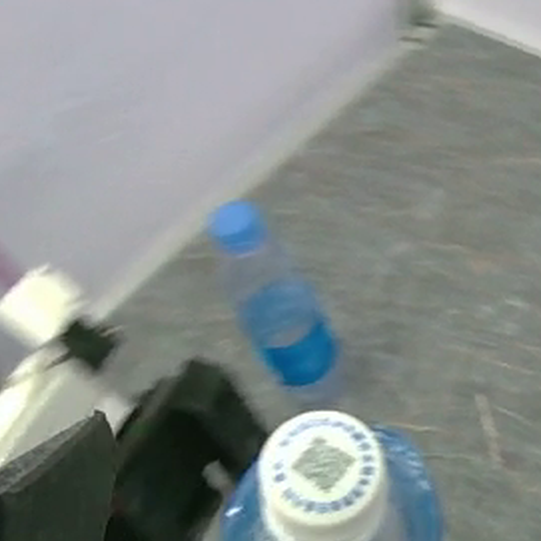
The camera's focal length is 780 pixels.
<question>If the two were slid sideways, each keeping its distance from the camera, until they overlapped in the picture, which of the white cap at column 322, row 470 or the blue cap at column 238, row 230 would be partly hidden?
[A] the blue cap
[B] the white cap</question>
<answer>A</answer>
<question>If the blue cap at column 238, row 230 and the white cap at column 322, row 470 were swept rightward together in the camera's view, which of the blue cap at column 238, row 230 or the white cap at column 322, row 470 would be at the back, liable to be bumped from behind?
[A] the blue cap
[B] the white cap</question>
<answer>A</answer>
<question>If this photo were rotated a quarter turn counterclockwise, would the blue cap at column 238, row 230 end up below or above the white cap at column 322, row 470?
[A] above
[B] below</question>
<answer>B</answer>
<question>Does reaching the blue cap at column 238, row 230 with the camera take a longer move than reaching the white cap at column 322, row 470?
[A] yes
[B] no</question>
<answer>A</answer>
